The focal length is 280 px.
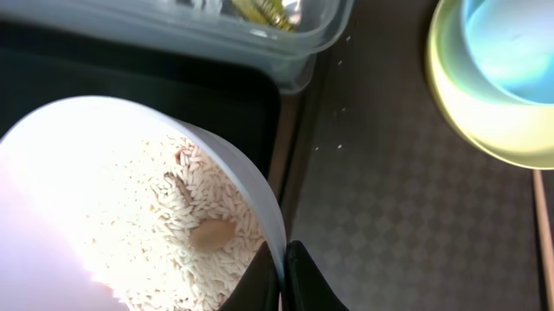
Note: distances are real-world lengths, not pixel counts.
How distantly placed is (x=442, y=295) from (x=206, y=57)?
0.881 feet

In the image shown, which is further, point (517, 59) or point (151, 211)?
point (517, 59)

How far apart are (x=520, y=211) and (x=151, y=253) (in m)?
0.289

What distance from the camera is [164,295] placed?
130 mm

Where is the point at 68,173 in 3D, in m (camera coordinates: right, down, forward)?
(-0.093, 0.008, 0.123)

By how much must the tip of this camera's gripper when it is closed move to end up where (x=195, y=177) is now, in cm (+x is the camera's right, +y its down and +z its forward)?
(-3.7, -2.4, 3.2)

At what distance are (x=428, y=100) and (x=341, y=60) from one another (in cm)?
8.4

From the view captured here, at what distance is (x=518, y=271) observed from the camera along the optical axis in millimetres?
237

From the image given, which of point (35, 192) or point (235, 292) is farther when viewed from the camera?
point (35, 192)

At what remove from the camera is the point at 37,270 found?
0.120 m

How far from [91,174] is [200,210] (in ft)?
0.172

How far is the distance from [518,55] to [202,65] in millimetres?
236

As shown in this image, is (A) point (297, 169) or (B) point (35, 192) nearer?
(B) point (35, 192)

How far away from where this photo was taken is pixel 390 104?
24.0cm

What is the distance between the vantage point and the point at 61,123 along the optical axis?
4.29 inches

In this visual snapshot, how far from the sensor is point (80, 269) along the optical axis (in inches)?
5.10

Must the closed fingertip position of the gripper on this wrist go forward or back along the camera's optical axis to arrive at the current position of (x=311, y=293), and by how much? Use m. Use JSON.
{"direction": "back", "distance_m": 0.033}

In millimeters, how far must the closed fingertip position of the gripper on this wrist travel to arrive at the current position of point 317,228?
140

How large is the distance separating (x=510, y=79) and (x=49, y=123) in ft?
0.937

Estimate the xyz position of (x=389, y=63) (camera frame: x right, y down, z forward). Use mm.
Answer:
(95, -80, 242)

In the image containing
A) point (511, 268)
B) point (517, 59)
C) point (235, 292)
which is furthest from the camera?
point (511, 268)

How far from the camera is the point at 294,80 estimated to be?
9.07 inches

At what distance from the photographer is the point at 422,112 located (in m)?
0.241

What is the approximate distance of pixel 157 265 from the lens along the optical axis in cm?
13.1

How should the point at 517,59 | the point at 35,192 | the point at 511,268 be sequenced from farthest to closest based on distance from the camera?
the point at 511,268 > the point at 517,59 > the point at 35,192

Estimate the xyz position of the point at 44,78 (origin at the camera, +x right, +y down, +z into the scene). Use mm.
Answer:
(-189, -63, 224)

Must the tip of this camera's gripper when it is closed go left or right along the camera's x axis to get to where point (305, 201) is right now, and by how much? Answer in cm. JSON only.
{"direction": "right", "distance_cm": 2.2}
